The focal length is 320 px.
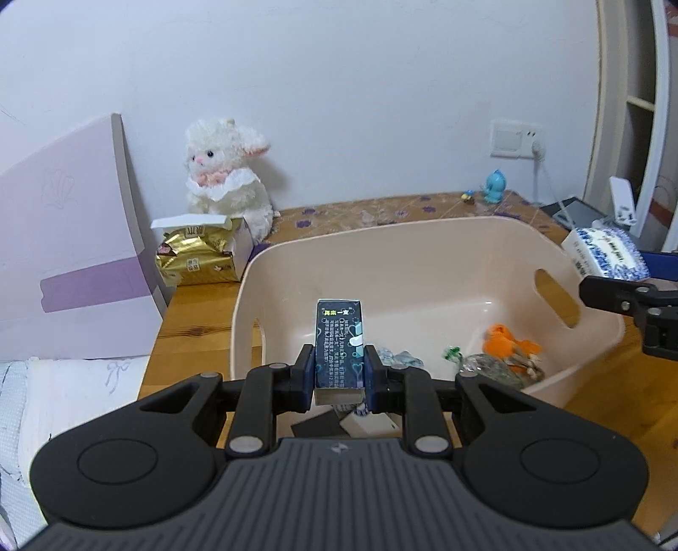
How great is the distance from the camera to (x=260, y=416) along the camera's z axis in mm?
72

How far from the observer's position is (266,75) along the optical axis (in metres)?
0.490

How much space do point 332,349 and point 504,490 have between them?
0.107m

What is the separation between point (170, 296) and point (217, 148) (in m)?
0.384

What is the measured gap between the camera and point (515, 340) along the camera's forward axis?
29.5 cm

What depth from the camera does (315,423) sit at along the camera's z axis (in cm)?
23.9

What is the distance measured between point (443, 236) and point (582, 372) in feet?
0.667

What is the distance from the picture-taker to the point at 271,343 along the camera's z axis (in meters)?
0.296

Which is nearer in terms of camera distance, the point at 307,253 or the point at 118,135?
the point at 307,253

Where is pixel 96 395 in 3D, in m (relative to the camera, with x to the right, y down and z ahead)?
(-0.589, 0.288, 0.553)

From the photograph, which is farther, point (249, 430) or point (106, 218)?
point (106, 218)

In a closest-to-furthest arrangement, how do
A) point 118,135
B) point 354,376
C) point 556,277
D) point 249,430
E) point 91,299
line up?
point 249,430 → point 354,376 → point 556,277 → point 118,135 → point 91,299

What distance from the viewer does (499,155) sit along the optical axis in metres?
0.649

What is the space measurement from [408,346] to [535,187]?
663mm

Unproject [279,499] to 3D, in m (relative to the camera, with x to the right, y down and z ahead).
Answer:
(-0.011, 0.039, 0.044)

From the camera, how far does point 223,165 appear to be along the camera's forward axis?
0.477m

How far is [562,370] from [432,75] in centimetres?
57.3

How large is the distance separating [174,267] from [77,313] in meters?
0.420

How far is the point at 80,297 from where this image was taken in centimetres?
55.1

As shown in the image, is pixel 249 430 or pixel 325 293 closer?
pixel 249 430

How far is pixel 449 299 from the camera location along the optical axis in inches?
14.59

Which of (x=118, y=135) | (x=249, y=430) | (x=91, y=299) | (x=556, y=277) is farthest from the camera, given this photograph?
(x=91, y=299)

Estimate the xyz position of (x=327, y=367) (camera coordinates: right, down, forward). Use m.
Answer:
(-0.006, 0.041, 0.137)
